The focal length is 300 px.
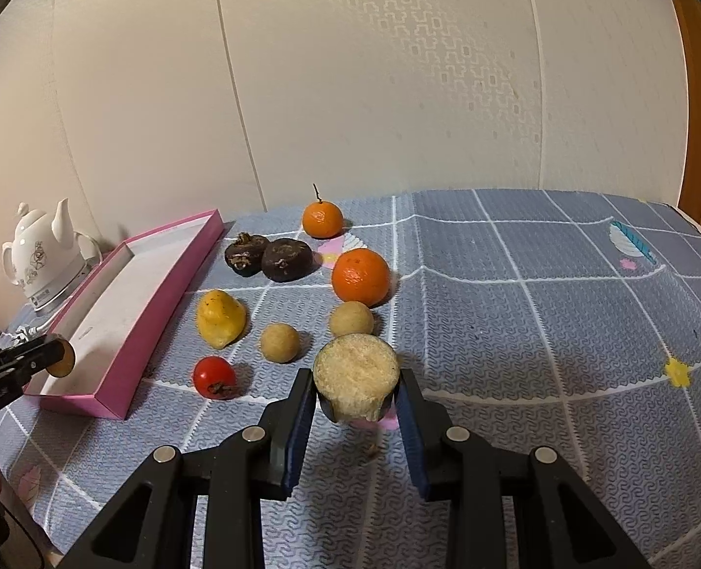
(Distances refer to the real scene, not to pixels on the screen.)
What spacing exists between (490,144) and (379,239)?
20.6 cm

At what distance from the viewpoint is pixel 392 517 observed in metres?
0.095

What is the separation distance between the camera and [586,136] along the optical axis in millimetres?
285

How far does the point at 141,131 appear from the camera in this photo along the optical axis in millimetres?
337

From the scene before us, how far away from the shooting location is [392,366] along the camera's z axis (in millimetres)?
110

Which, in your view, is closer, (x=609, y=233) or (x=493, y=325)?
(x=493, y=325)

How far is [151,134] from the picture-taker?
0.341 meters

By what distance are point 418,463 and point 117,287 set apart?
0.402 meters

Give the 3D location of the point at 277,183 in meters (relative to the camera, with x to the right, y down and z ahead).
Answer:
(-0.099, -0.137, 0.386)

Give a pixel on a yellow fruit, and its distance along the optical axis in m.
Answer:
(221, 317), 0.190 m

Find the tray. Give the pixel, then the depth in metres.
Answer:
(160, 287), 0.221 metres

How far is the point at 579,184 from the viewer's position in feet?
1.071

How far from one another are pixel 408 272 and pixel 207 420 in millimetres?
173

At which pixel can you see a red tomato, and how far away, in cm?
(214, 377), 14.7 cm

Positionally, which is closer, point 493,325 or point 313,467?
point 313,467

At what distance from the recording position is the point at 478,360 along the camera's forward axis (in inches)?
6.02

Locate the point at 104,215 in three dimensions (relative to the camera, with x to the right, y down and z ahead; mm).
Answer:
(-472, -138, 427)

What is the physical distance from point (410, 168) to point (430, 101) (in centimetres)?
9.2

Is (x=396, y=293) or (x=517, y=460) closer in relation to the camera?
(x=517, y=460)

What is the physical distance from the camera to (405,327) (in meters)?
0.184
